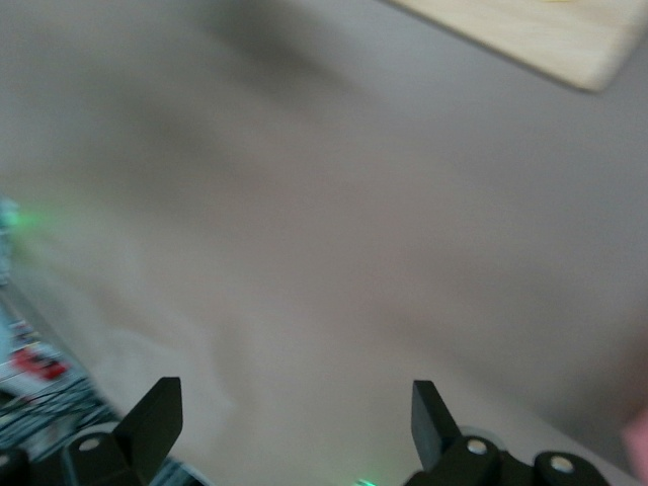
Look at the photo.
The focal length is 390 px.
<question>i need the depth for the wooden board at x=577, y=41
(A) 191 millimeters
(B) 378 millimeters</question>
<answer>B</answer>
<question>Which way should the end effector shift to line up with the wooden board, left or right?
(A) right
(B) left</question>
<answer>A</answer>
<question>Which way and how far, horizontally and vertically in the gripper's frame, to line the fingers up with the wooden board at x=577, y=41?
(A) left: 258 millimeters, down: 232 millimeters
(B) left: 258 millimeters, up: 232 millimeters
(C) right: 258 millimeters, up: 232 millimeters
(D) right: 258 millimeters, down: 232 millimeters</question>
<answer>C</answer>
